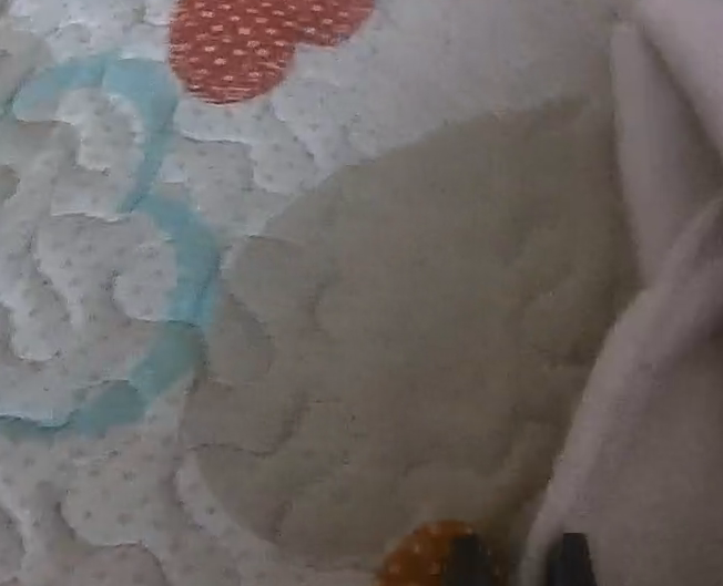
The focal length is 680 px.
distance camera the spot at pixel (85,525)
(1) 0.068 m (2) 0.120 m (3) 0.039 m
(2)

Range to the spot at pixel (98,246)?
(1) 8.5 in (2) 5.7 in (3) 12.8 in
(2)

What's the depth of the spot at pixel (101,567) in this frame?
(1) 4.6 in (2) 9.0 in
(1)

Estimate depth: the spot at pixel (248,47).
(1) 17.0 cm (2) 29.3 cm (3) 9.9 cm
(1)

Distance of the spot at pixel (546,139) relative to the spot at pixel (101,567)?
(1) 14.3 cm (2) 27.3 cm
(1)

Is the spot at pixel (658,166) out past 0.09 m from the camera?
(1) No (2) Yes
(2)

